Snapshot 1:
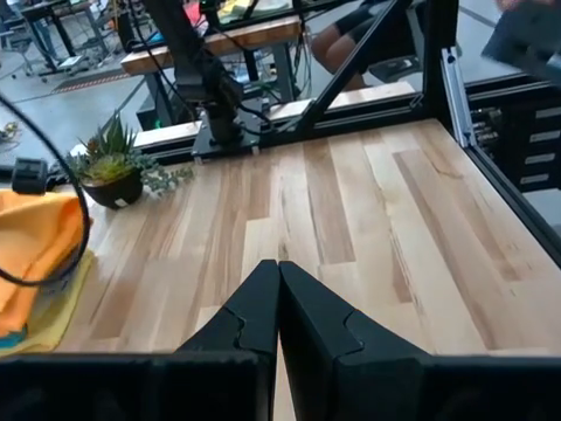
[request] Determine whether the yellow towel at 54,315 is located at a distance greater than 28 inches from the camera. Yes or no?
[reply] No.
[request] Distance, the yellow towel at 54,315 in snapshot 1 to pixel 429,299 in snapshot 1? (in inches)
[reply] About 16.9 inches.
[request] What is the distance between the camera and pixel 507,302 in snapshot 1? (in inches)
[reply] About 14.5 inches.
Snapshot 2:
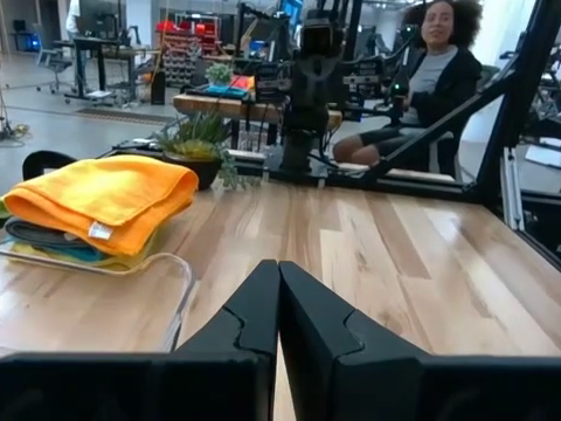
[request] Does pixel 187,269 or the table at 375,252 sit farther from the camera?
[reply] The table at 375,252.
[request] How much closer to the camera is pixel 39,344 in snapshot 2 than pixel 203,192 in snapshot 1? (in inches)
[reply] 12.8 inches.
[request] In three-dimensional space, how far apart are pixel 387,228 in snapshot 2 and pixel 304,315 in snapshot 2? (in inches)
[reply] About 22.3 inches.
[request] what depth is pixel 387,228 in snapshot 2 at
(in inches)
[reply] About 24.3 inches.
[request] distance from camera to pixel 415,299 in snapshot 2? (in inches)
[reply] About 17.2 inches.
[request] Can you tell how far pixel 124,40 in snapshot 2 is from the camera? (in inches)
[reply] About 191.1 inches.
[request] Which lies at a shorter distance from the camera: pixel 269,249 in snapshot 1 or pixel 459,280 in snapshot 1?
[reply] Pixel 459,280 in snapshot 1.
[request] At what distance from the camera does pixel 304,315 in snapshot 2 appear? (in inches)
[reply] About 2.9 inches.
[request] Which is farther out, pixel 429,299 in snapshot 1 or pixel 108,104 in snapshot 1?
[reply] Pixel 108,104 in snapshot 1.
